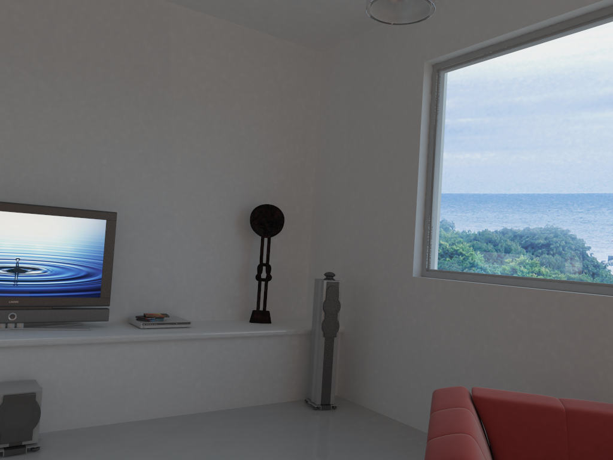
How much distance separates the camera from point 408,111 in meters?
4.57

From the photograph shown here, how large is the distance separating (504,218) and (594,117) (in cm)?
89

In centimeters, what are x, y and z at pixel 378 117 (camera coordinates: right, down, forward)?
(66, -104, 489)

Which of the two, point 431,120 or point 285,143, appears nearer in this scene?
point 431,120

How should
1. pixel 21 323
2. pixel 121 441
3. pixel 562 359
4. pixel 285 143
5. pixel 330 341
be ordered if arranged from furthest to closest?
pixel 285 143 → pixel 330 341 → pixel 21 323 → pixel 121 441 → pixel 562 359

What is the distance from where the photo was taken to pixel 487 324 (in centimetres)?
376

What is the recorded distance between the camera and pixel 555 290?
3.39 m

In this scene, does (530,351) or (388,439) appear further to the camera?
(388,439)

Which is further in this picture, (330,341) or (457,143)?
(330,341)

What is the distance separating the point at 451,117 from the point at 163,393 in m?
3.18

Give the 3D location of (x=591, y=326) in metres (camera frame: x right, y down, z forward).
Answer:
(1.70, 0.58, 3.16)

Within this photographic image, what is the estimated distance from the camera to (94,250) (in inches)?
164

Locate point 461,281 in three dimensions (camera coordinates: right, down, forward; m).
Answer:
(1.16, 0.39, 3.97)

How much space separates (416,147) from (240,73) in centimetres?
190

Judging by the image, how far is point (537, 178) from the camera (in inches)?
144

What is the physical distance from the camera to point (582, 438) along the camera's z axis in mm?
2267

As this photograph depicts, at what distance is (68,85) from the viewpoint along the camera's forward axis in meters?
4.28

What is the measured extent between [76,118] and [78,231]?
945 mm

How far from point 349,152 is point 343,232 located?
2.56ft

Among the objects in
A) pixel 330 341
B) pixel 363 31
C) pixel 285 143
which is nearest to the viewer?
pixel 330 341

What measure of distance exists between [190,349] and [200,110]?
2.17 m

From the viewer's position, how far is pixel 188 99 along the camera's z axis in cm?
485

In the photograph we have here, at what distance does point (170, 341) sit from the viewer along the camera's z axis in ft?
13.6
